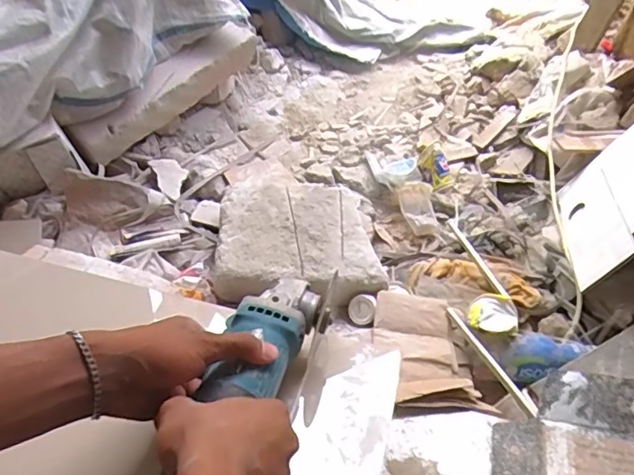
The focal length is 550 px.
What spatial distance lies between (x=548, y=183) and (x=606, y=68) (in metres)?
0.378

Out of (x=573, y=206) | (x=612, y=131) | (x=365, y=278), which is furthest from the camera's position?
(x=612, y=131)

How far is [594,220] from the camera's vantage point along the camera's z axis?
2.786ft

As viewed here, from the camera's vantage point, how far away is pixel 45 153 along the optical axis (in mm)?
865

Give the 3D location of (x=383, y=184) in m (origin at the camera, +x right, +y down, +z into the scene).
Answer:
(0.125, -0.100, 1.039)

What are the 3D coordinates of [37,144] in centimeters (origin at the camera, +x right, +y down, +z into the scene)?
(-43.8, -14.6, 85.5)

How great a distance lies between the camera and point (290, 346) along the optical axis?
0.504 meters

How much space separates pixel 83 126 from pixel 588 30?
1.072 meters

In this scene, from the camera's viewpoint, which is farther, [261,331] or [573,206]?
[573,206]

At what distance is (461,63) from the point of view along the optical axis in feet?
4.723

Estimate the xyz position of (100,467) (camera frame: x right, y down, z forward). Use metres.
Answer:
(-0.174, 0.185, 0.439)

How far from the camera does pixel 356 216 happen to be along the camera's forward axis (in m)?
0.865

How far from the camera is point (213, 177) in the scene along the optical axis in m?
1.016

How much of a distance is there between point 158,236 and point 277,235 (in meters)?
0.203

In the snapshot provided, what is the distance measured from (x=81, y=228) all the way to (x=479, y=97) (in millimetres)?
913

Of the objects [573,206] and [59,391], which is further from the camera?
[573,206]

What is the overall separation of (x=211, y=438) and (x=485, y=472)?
0.342 metres

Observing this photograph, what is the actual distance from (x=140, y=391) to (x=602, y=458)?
46.7 cm

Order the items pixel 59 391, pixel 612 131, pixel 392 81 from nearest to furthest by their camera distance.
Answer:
pixel 59 391
pixel 612 131
pixel 392 81

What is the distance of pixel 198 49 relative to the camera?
3.518 feet

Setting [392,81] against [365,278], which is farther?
[392,81]

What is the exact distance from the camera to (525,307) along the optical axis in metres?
0.811

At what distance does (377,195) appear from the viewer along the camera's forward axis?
1.049 metres
